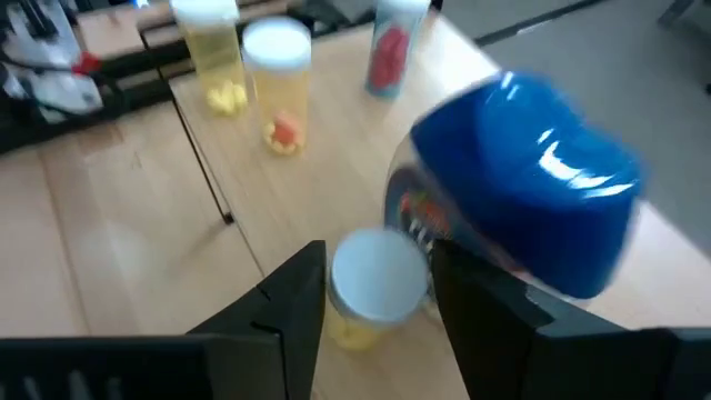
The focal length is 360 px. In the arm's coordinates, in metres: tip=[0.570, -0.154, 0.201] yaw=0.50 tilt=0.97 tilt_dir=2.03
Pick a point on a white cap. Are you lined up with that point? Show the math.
White cap: at (361, 261)
Going straight down, the gripper lands at: (388, 259)
Offset right in the picture ≈ -0.009 m
Offset up in the picture ≈ -0.006 m
Picture right, in the arm's axes = (cos(yaw), sin(yaw)) = (cos(0.50), sin(0.50)) = (0.878, 0.479)
Picture up, in the arm's axes = (-sin(yaw), cos(yaw)) = (-0.479, 0.878)
Move = offset right × picture right + offset up × picture up = -0.009 × (0.878, 0.479) + (-0.006) × (-0.479, 0.878) = (-0.005, -0.010) m
Goal = tip + move = (0.570, -0.154) + (-0.005, -0.010) = (0.565, -0.164) m
Distance to move = √((-0.005)² + (-0.010)²) = 0.011 m
Lined up (within 0.02 m)? 0.011 < 0.02, so yes
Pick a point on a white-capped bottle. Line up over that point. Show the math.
White-capped bottle: at (378, 282)
Going straight down, the gripper lands at: (388, 259)
Offset right in the picture ≈ -0.005 m
Offset up in the picture ≈ -0.011 m
Picture right, in the arm's axes = (cos(yaw), sin(yaw)) = (cos(0.50), sin(0.50)) = (0.878, 0.479)
Picture up, in the arm's axes = (-sin(yaw), cos(yaw)) = (-0.479, 0.878)
Move = offset right × picture right + offset up × picture up = -0.005 × (0.878, 0.479) + (-0.011) × (-0.479, 0.878) = (0.001, -0.012) m
Goal = tip + move = (0.570, -0.154) + (0.001, -0.012) = (0.571, -0.166) m
Distance to move = √(0.001² + (-0.012)²) = 0.012 m
Lined up already (within 0.02 m)? 0.012 < 0.02, so yes
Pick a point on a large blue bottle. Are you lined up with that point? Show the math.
Large blue bottle: at (522, 211)
Going straight down, the gripper lands at: (388, 259)
Offset right in the picture ≈ 0.026 m
Offset up in the picture ≈ -0.002 m
Picture right, in the arm's axes = (cos(yaw), sin(yaw)) = (cos(0.50), sin(0.50)) = (0.878, 0.479)
Picture up, in the arm's axes = (-sin(yaw), cos(yaw)) = (-0.479, 0.878)
Move = offset right × picture right + offset up × picture up = 0.026 × (0.878, 0.479) + (-0.002) × (-0.479, 0.878) = (0.024, 0.011) m
Goal = tip + move = (0.570, -0.154) + (0.024, 0.011) = (0.594, -0.143) m
Distance to move = √(0.024² + 0.011²) = 0.026 m
Lined up (within 0.02 m)? 0.026 ≥ 0.02, so no
